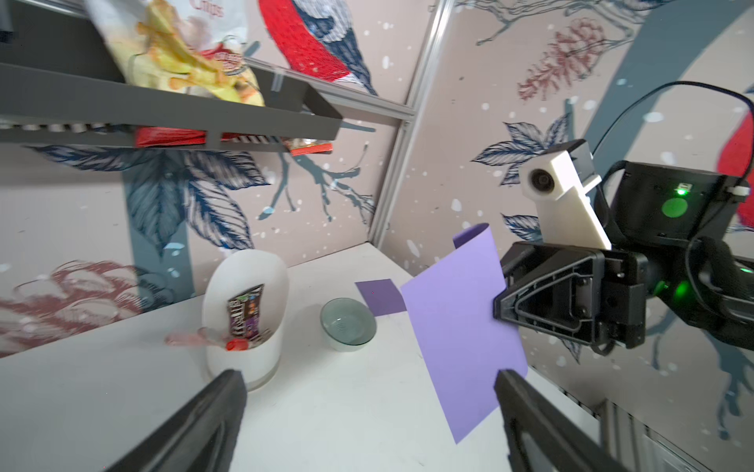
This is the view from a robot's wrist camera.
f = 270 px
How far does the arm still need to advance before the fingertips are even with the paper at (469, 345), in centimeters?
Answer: approx. 6.6 centimeters
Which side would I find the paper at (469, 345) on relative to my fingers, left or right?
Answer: right
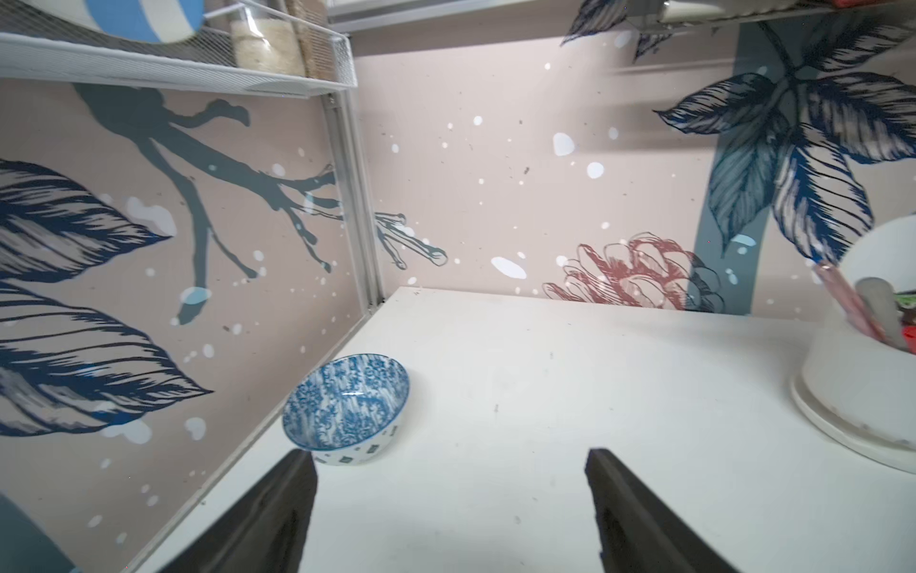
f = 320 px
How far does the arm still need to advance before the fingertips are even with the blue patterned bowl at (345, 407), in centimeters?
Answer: approx. 19.5 centimeters
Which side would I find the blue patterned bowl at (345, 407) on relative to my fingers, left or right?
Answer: left
